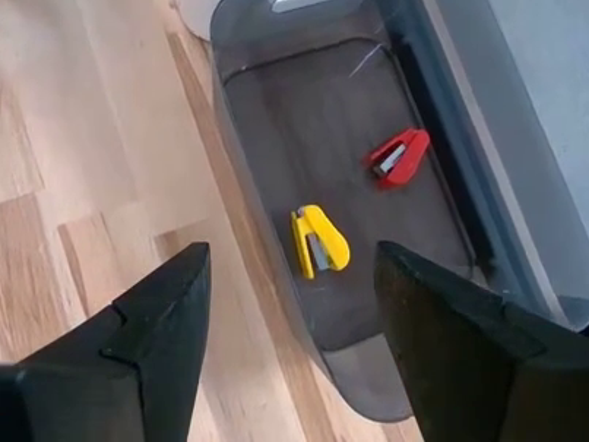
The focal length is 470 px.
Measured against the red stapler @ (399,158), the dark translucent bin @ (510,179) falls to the right in the image.
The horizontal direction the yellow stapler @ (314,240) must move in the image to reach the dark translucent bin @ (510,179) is right.
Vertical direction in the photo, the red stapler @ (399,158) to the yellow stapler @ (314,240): down.
